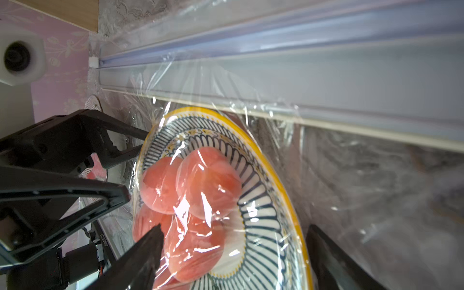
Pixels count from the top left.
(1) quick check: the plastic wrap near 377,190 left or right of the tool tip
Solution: right
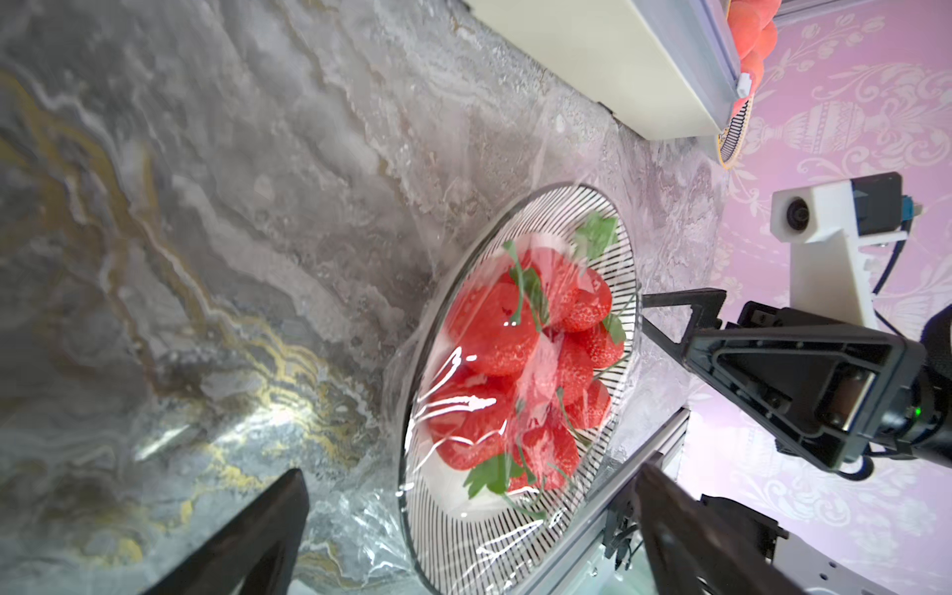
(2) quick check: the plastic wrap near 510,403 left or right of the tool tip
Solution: right
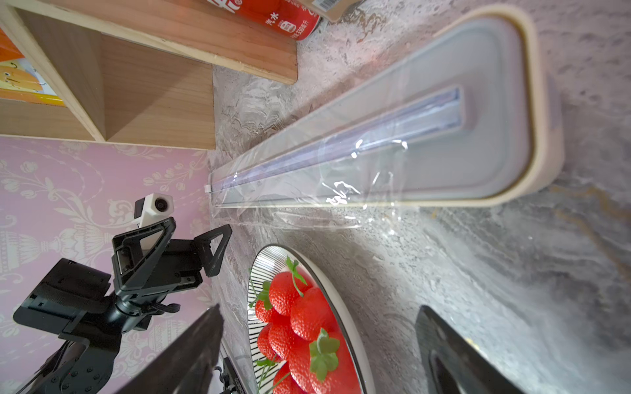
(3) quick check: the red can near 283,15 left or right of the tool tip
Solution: left
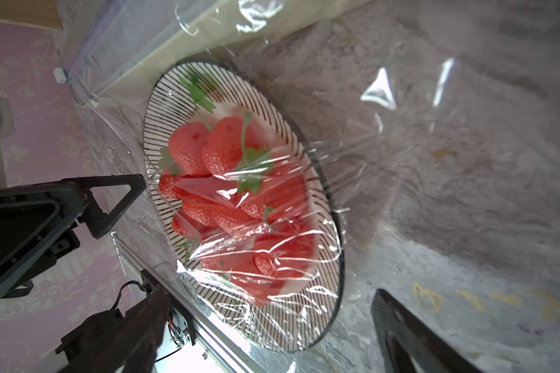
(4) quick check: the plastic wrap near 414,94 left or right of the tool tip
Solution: right
